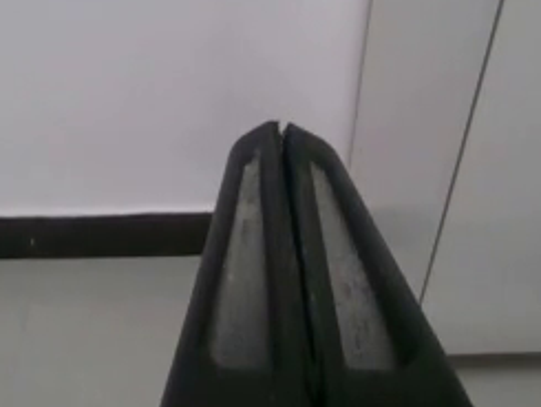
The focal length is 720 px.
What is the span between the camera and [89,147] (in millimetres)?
723

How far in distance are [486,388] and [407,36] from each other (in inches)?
14.77

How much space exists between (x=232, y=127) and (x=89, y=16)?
7.11 inches

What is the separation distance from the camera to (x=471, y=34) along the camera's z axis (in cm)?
43.6

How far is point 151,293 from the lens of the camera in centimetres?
78.9

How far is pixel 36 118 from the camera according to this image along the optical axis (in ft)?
2.271

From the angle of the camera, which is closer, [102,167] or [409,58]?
[409,58]

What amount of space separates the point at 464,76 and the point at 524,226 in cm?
14.0

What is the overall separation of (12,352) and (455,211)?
478 mm

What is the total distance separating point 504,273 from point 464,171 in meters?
0.122

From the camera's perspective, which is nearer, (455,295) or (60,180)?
(455,295)

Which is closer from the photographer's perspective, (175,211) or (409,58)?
(409,58)

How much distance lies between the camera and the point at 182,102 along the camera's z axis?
703mm

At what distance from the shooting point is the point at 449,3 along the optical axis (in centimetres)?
46.8

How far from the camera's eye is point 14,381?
0.707 metres

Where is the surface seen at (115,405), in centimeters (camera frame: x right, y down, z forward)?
(-15.5, 20.0, 70.2)

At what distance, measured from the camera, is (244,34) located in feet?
2.178

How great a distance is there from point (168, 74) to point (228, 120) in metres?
0.079

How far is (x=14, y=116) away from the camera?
27.07 inches

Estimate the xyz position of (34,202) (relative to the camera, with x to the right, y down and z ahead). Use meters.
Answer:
(-0.259, -0.001, 0.758)

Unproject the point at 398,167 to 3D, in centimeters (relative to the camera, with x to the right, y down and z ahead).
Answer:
(10.1, -3.0, 58.7)
